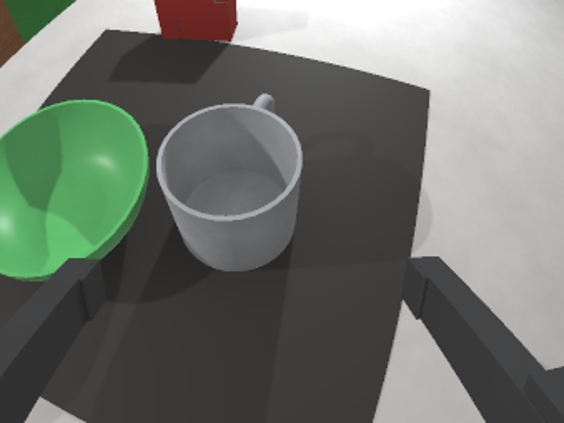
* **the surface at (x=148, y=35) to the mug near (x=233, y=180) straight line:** 24.2 centimeters.
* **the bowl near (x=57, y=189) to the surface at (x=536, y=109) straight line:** 50.6 centimeters.
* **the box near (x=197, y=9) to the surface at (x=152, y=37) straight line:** 7.6 centimeters.
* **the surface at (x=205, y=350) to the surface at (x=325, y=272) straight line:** 10.2 centimeters.
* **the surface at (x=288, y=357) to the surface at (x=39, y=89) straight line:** 39.1 centimeters.
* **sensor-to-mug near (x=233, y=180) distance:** 32.3 centimeters.
